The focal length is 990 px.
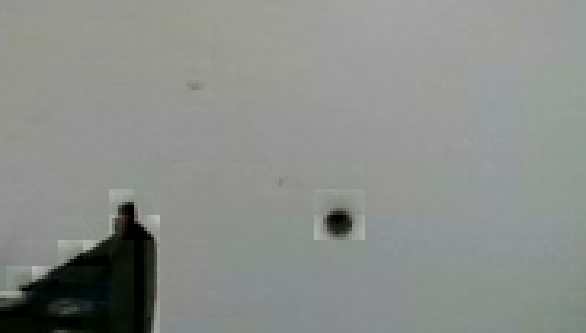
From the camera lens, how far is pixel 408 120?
0.596 m

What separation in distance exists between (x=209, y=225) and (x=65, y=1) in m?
0.161

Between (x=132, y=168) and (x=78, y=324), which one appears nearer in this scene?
(x=78, y=324)

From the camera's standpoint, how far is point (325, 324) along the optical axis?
23.66 inches

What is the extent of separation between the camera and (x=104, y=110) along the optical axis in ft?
1.894

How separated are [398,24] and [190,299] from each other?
20.4cm

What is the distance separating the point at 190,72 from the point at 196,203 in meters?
0.078

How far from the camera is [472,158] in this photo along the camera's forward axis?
0.607 meters

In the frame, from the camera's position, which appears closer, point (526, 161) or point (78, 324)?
point (78, 324)

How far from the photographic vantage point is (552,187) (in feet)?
2.012

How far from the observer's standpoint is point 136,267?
0.139m

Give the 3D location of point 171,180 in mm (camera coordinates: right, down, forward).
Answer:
(-72, 9, 587)

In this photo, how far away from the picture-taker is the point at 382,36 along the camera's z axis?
0.591 m

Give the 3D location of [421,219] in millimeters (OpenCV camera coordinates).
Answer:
(76, 31, 607)

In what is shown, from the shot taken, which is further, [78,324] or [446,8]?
[446,8]

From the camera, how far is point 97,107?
22.72 inches

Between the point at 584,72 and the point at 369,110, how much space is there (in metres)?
0.132

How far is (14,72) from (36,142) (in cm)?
4.4

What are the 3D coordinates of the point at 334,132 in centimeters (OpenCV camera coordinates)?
(2.5, -2.0, 59.2)

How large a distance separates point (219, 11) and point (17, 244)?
0.183m

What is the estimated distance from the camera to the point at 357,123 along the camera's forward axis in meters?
0.593
